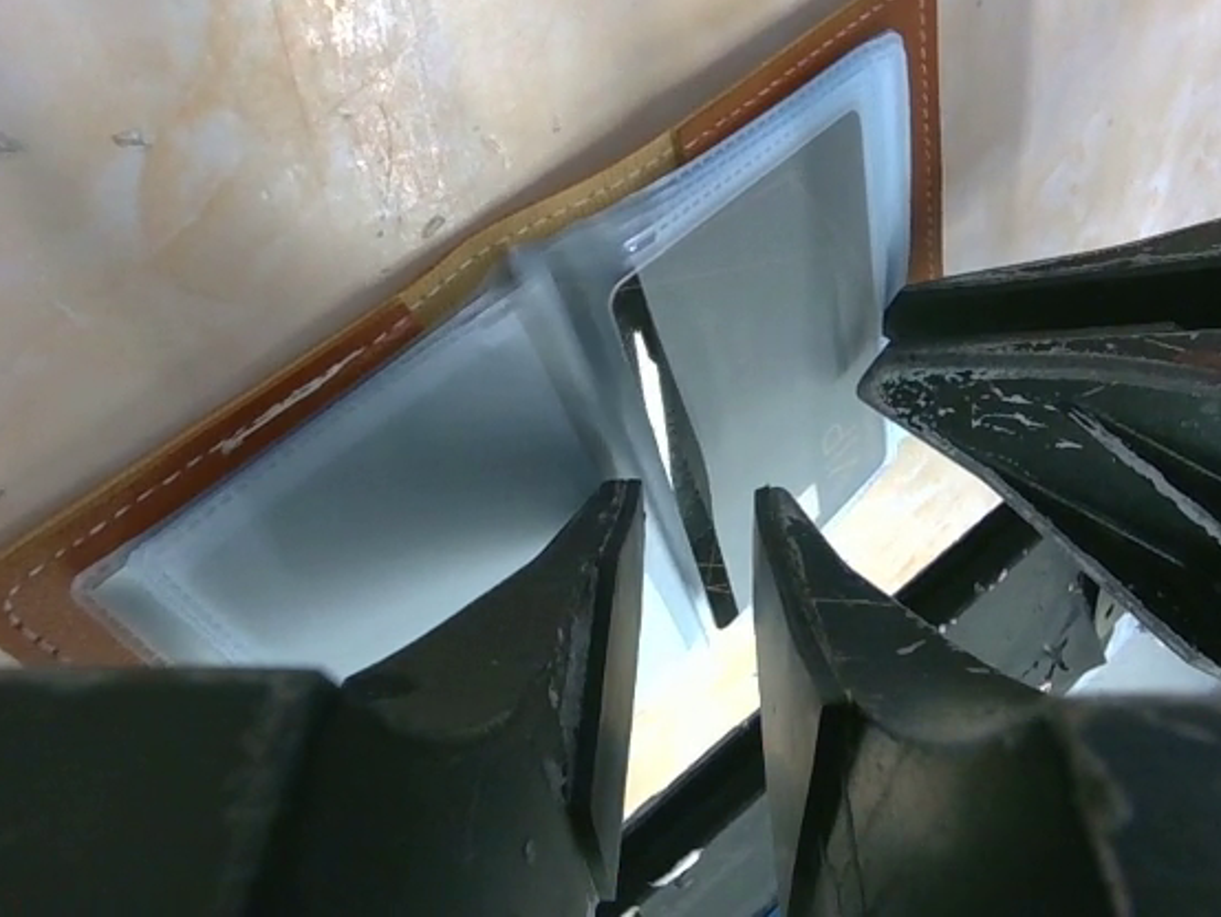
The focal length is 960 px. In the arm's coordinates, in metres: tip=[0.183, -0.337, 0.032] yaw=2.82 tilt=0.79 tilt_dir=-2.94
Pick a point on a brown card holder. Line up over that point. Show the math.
Brown card holder: at (23, 609)
Going straight down, the gripper lands at: (646, 482)
Offset right in the image ≈ -0.083 m
Offset up in the image ≈ 0.016 m (measured parallel to the ground, though from here the point appears below the landing spot)
Image right, in the arm's axes = (cos(yaw), sin(yaw)) = (cos(2.82), sin(2.82)) = (-0.949, 0.316)
Image up, in the arm's axes = (-sin(yaw), cos(yaw)) = (-0.316, -0.949)
Move = offset right · image right + offset up · image up = -0.083 · (-0.949, 0.316) + 0.016 · (-0.316, -0.949) = (0.074, -0.041) m
Goal = tip + move = (0.183, -0.337) + (0.074, -0.041) = (0.257, -0.378) m
Length of the move = √(0.074² + (-0.041)²) = 0.085 m
Lined up before the move (within 0.02 m)? 0.085 ≥ 0.02, so no
